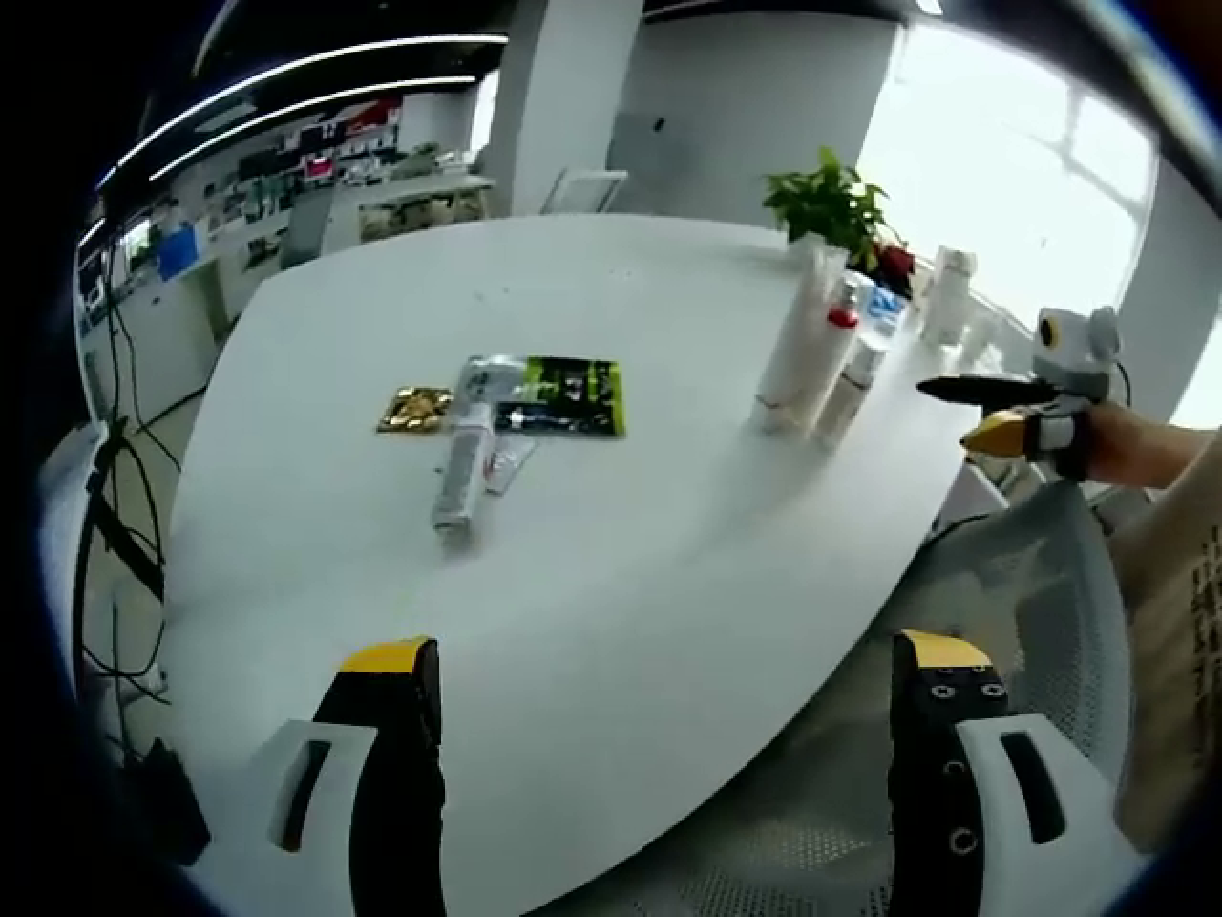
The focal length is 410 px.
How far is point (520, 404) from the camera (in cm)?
34.2
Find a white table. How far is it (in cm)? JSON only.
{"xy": [631, 554], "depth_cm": 26.0}
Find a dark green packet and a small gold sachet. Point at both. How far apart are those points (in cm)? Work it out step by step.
Dark green packet: pixel (566, 396), depth ≈ 36.2 cm
Small gold sachet: pixel (413, 407), depth ≈ 31.8 cm
Difference in the image plane ≈ 13.8 cm
Depth difference = 36.2 - 31.8 = 4.4 cm
Distance = sqrt(difference in the image plane^2 + depth difference^2) = sqrt(13.8^2 + 4.4^2) = 14.5 cm
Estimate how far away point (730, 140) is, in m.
2.061
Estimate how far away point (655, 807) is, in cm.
15.0
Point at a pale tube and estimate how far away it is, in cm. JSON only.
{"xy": [461, 478], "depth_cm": 23.9}
